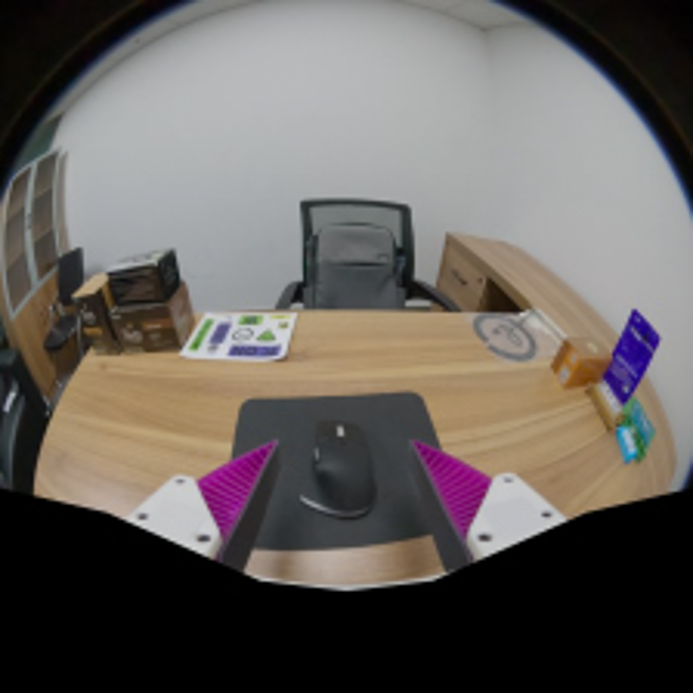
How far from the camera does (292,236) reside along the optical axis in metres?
1.514

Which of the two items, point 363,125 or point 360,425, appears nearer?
point 360,425

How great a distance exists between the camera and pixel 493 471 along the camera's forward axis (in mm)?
280

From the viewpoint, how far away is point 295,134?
1132mm

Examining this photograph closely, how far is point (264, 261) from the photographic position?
1592mm

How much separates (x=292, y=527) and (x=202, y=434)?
0.551 feet

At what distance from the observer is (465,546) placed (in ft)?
0.206

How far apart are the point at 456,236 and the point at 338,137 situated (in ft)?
2.775

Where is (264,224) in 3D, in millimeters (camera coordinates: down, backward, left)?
(-722, -1450, 491)

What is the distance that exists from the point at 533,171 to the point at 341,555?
167.7cm

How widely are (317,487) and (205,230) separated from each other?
1675 millimetres

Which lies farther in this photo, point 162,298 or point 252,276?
point 252,276

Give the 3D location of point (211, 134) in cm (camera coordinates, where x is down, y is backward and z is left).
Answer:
(-122.7, -103.9, 78.6)

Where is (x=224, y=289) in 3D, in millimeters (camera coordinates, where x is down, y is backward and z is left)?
(-378, -1670, 826)

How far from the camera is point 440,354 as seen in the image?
462 mm

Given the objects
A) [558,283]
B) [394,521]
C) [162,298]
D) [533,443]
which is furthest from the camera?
[558,283]

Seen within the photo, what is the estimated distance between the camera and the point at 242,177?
1255 millimetres

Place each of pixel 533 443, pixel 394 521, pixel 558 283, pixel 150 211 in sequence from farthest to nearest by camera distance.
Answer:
pixel 150 211 > pixel 558 283 > pixel 533 443 > pixel 394 521

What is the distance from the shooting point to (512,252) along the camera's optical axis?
3.677 feet

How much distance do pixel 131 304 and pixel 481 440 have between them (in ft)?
1.960

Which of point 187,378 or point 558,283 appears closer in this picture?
point 187,378

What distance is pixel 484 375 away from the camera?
1.379ft

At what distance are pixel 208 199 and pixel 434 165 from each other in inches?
53.73
